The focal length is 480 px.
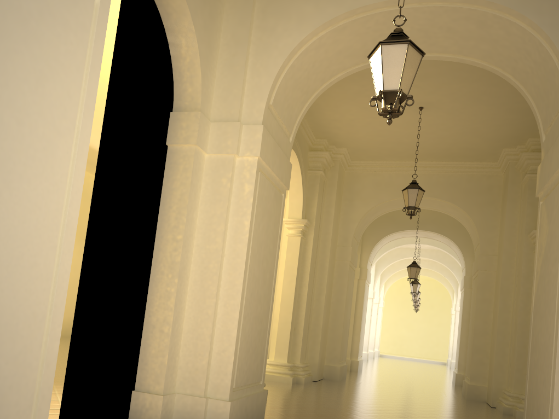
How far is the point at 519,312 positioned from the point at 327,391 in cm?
492

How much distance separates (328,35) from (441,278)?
29.6m

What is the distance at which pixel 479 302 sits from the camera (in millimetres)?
12972

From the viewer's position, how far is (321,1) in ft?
22.1

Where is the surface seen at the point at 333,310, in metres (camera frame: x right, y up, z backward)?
(1.62, -3.01, -14.03)

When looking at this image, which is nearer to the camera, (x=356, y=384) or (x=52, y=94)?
(x=52, y=94)

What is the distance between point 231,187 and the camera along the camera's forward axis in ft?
20.9

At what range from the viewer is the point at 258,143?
21.2 feet

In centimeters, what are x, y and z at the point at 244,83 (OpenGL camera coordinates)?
(-47, 165, -672)

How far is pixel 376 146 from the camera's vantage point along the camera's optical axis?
536 inches

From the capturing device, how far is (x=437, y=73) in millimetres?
9792

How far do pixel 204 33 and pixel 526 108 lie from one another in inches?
295

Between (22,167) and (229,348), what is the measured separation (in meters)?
3.76

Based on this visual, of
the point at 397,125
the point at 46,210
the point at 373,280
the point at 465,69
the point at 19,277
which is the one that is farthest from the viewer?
the point at 373,280

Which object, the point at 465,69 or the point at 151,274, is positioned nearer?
the point at 151,274

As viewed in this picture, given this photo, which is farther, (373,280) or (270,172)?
(373,280)

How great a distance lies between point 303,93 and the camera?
24.9ft

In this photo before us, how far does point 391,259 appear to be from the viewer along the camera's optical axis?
27306mm

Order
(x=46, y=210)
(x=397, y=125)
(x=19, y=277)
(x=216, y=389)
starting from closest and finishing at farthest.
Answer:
(x=19, y=277)
(x=46, y=210)
(x=216, y=389)
(x=397, y=125)

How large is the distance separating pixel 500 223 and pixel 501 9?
847cm

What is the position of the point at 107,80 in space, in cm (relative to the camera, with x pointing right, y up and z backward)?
(-405, 300, -1192)

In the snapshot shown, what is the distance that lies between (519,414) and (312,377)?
5163 mm

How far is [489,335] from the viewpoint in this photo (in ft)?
41.6
